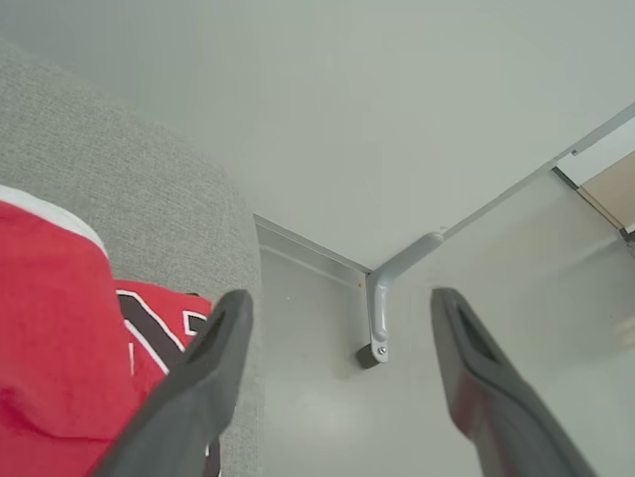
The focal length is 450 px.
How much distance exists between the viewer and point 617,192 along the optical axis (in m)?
3.111

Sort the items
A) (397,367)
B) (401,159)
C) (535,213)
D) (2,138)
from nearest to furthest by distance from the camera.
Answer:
1. (2,138)
2. (401,159)
3. (397,367)
4. (535,213)

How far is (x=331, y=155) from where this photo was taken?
28.36 inches

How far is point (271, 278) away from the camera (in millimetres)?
915

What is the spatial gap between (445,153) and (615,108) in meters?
0.240

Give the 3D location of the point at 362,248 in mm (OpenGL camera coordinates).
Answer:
(88, -21, -886)

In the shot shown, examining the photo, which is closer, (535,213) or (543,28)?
(543,28)

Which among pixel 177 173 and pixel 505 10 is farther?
pixel 505 10

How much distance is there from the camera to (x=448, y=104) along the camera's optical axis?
0.653m

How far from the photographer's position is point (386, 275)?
919 mm

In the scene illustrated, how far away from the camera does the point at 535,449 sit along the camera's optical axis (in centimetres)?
6.5

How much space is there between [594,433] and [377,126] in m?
1.492

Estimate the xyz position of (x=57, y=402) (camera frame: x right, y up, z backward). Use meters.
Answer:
(-0.097, -0.061, -0.165)

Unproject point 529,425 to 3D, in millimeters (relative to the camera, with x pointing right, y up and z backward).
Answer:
(33, -29, -69)

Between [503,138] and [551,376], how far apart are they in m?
1.174

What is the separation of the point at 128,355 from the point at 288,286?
74.4 centimetres

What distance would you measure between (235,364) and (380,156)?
0.653 meters

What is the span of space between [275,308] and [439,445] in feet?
1.490

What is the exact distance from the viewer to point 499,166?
2.395ft

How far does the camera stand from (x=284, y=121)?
67.4 cm

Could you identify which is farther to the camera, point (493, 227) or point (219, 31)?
point (493, 227)

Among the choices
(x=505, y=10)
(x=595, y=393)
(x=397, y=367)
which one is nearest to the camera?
(x=505, y=10)

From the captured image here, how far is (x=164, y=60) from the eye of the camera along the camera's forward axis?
600mm
